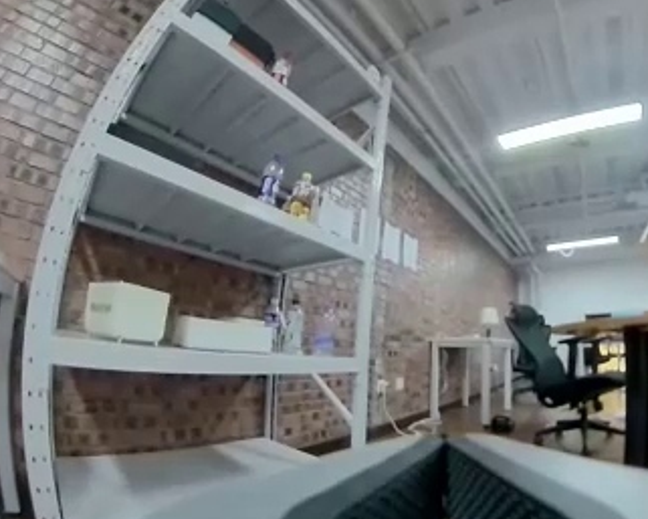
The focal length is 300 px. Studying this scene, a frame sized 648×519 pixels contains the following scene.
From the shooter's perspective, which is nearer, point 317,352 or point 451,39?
point 317,352

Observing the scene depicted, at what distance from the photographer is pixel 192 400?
119.8 centimetres

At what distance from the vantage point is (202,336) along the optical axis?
0.82 meters

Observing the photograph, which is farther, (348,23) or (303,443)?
(348,23)

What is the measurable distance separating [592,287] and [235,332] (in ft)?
16.02

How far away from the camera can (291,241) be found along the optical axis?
3.635 feet

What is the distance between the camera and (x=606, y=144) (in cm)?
205.1

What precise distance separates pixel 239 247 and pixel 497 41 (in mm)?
1996

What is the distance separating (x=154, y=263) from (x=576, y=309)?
498.5 cm

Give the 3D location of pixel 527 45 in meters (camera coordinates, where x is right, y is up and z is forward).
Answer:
(1.394, 1.691, 1.712)

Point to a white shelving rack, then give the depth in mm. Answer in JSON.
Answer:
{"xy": [206, 180], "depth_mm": 764}

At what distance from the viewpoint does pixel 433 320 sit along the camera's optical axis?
8.218ft

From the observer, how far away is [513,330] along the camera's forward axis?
5.516 feet

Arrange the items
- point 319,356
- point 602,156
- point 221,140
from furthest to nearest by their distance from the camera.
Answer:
point 602,156
point 221,140
point 319,356

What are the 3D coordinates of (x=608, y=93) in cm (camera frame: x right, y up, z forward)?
(231.2, 156.0, 172.6)

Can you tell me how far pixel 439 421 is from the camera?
2.13m

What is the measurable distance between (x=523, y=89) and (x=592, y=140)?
950mm

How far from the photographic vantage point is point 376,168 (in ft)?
4.11
